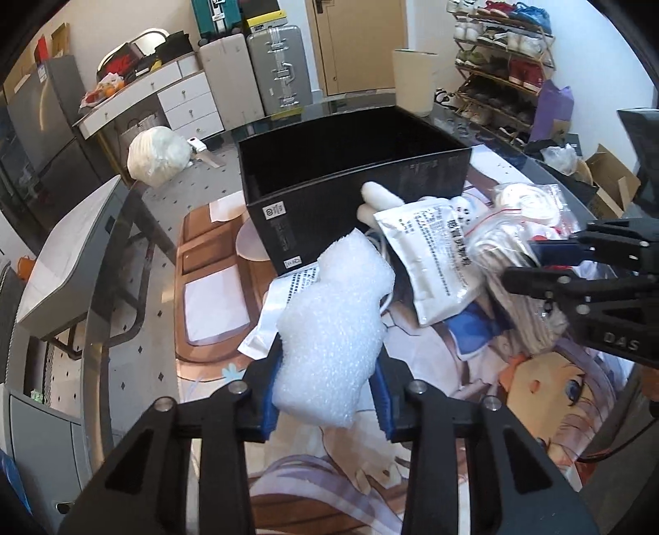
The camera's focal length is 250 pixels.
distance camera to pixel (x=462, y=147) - 16.4 cm
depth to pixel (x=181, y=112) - 119.3 cm
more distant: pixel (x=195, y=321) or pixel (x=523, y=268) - pixel (x=195, y=321)
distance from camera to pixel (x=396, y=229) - 15.3 cm
